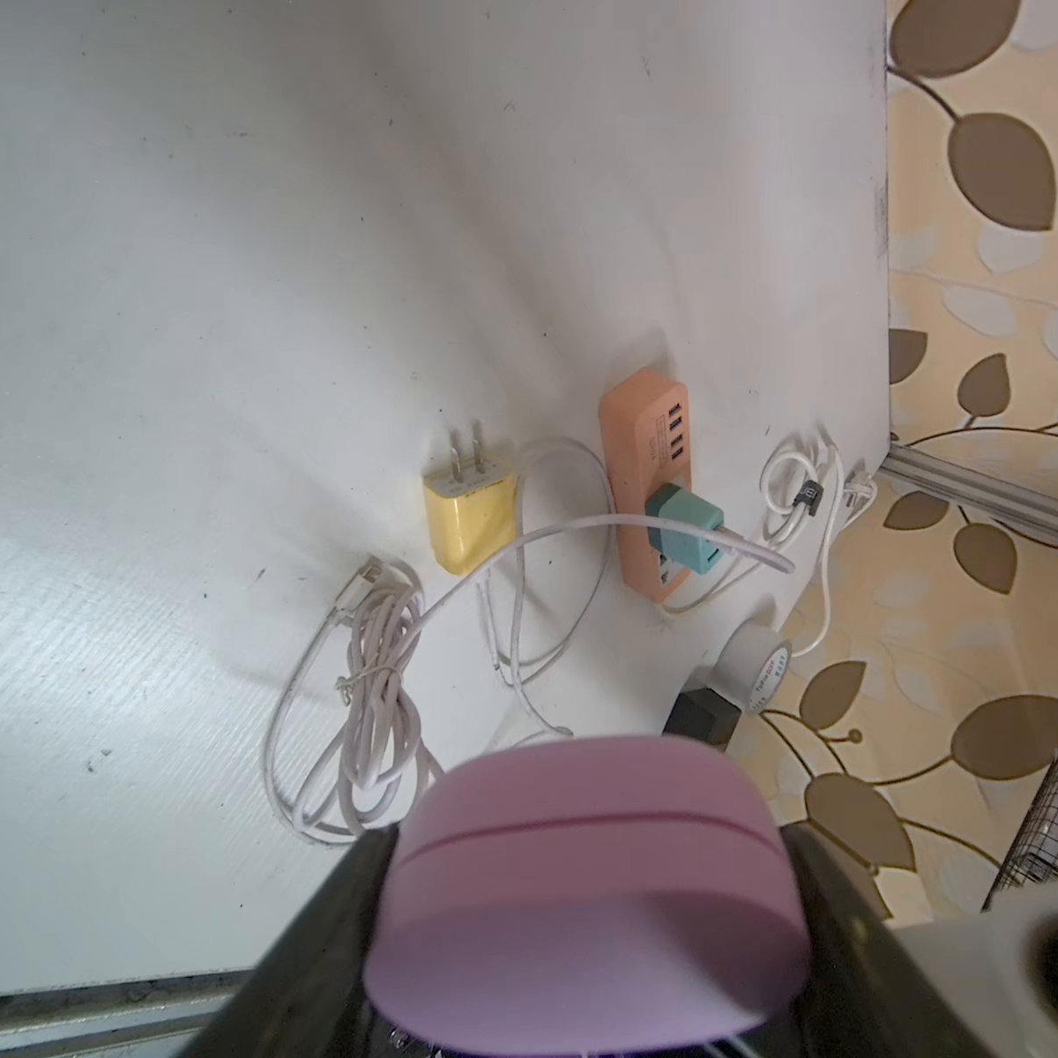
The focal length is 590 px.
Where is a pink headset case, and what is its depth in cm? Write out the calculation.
Position in the image: (593, 909)
Opposite edges: (379, 905), (795, 887)
Size in the image = √((795 - 379)² + (905 - 887)²) = 416 px
Actual size ≈ 5.2 cm
Distance = focal length · actual size / size in the image = 590 · 5.2 / 416 = 7.4 cm
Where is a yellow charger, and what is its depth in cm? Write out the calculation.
Position in the image: (470, 494)
Opposite edges: (427, 509), (515, 497)
Size in the image = √((515 - 427)² + (509 - 497)²) = 89 px
Actual size ≈ 4.3 cm
Distance = focal length · actual size / size in the image = 590 · 4.3 / 89 = 28.5 cm
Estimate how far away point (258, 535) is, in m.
0.238
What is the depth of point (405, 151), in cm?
22.3
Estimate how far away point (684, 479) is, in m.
0.398
